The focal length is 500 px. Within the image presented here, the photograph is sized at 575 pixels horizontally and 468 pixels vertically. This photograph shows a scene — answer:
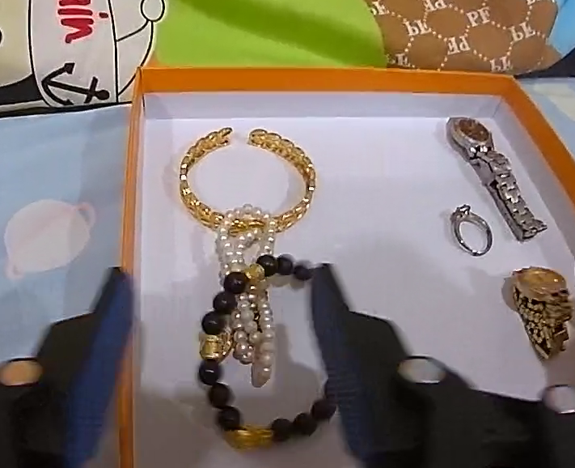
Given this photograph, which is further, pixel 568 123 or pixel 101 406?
pixel 568 123

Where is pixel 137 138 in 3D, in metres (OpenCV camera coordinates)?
(-0.061, -0.038, 0.194)

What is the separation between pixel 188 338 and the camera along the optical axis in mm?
171

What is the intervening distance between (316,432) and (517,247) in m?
0.128

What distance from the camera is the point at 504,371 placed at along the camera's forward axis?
0.181 m

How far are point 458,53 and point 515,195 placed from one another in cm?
11.9

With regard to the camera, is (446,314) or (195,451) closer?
(195,451)

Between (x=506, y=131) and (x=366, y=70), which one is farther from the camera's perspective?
(x=506, y=131)

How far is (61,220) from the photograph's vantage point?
18.8 centimetres

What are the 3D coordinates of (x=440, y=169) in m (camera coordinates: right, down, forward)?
(0.077, -0.030, 0.240)

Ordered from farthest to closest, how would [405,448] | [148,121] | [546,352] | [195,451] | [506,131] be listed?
[506,131] → [148,121] → [546,352] → [195,451] → [405,448]

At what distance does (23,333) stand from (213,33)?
20.6cm

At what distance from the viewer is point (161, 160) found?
212 mm

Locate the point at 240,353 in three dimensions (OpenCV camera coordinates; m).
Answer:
(-0.015, 0.042, 0.170)

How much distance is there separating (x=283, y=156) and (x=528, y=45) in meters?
0.211

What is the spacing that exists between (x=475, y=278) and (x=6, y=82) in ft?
0.826

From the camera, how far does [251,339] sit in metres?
0.174

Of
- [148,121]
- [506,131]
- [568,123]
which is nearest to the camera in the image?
[148,121]

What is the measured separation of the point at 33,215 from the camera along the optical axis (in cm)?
18.6

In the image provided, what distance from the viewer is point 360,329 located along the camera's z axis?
0.099m

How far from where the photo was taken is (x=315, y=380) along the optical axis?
0.555 feet

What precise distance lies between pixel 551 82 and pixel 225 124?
255 millimetres

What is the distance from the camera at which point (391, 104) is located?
0.252 metres
